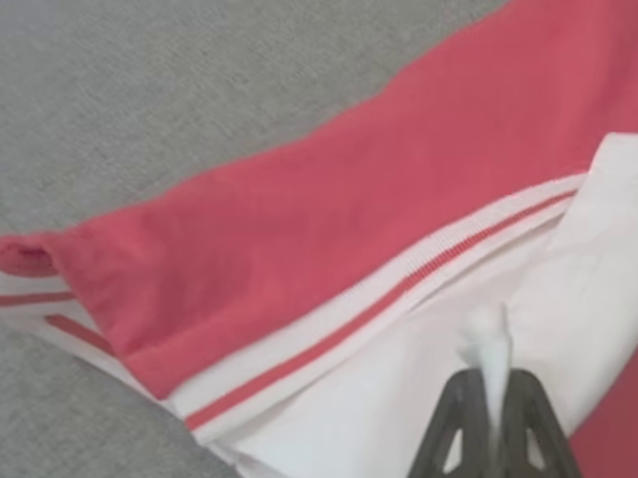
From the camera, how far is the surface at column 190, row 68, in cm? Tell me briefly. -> 26.2 cm, roughly.
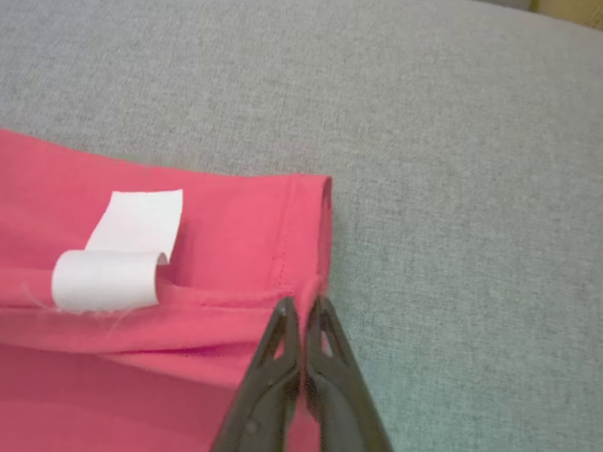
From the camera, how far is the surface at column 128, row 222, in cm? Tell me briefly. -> 13.8 cm, roughly.
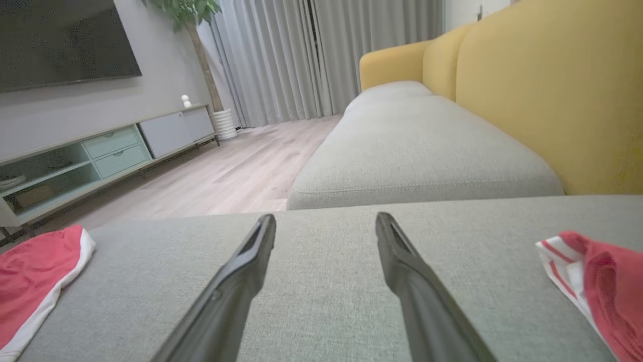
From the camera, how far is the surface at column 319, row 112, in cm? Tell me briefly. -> 357.8 cm, roughly.
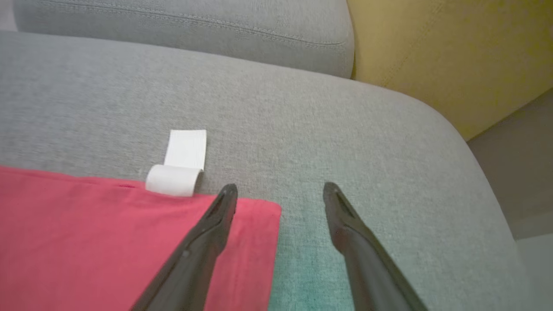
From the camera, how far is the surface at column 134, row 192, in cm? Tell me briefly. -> 12.5 cm, roughly.
